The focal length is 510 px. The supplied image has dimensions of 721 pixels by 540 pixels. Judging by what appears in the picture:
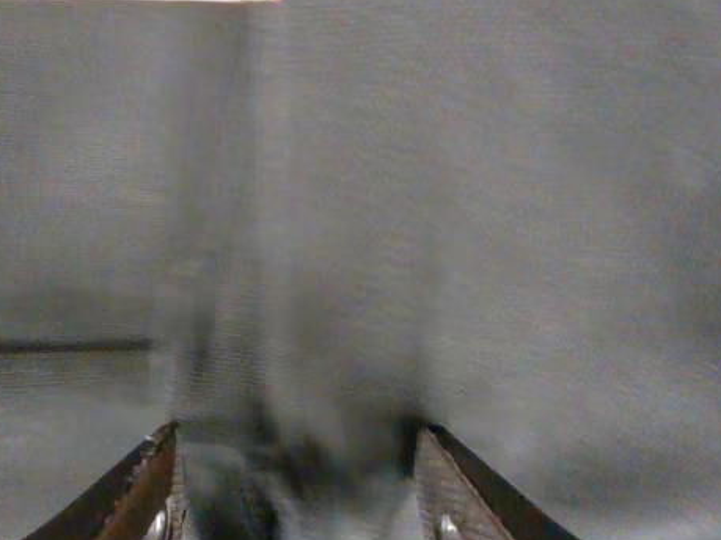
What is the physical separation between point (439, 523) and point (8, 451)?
8.9cm

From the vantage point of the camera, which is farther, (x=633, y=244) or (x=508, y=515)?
(x=633, y=244)

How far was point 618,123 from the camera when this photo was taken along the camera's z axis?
10.6 centimetres

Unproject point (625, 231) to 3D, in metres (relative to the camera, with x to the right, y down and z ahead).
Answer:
(0.055, -0.008, 0.111)

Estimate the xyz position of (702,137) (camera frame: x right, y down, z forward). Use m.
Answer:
(0.068, -0.027, 0.109)

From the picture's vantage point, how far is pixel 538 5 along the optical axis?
0.324 ft

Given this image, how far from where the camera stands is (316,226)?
98mm

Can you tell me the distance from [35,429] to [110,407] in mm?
17

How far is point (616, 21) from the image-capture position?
100 millimetres

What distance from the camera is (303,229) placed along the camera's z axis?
0.321 ft

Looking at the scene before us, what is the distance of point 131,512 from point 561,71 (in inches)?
4.14

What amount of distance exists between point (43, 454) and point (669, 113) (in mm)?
148

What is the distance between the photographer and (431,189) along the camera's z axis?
0.100 meters

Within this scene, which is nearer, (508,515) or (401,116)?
(508,515)

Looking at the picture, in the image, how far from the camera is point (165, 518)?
80 millimetres

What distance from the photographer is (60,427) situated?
0.103 m

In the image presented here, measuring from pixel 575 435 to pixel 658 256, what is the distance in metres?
0.042

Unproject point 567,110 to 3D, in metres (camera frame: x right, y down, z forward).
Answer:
(0.040, -0.031, 0.104)

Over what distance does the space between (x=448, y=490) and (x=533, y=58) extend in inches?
3.13

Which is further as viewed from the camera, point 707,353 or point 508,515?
point 707,353

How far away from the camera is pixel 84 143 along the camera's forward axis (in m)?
0.098
